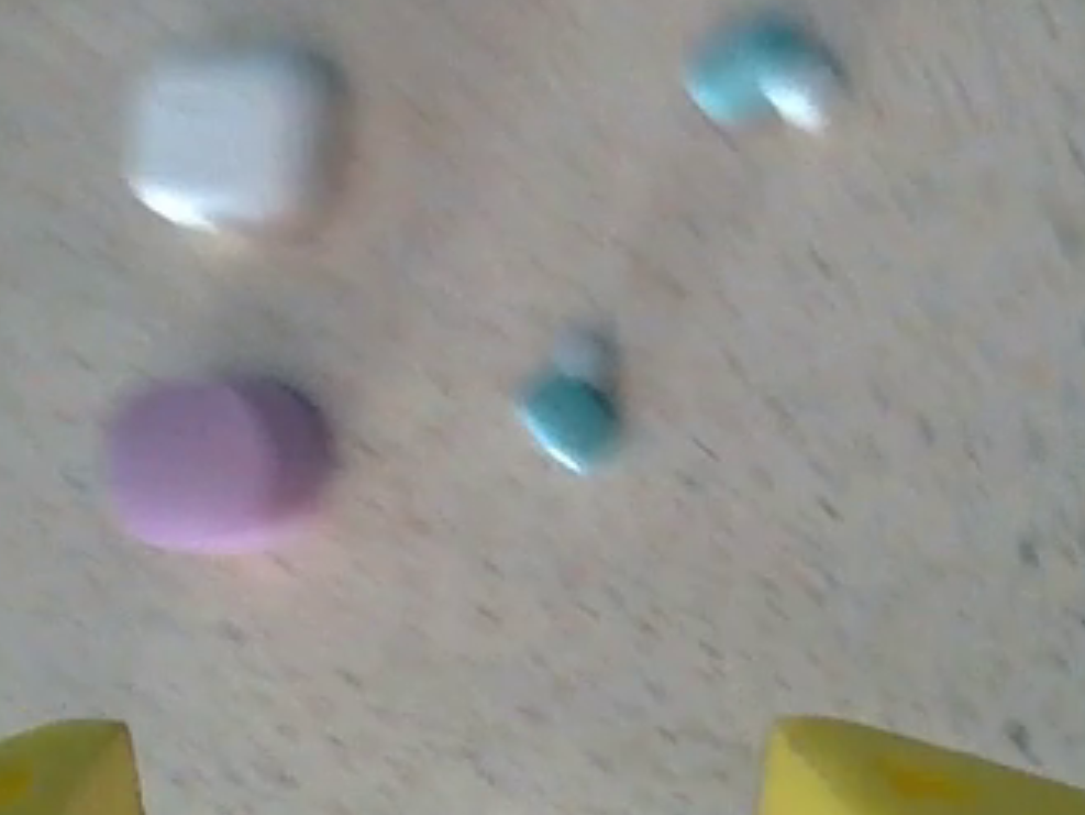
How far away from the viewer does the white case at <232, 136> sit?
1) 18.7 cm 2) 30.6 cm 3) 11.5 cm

2)

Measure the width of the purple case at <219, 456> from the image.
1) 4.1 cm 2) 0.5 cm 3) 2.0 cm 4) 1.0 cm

1)

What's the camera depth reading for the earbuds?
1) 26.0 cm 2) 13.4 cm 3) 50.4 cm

1)

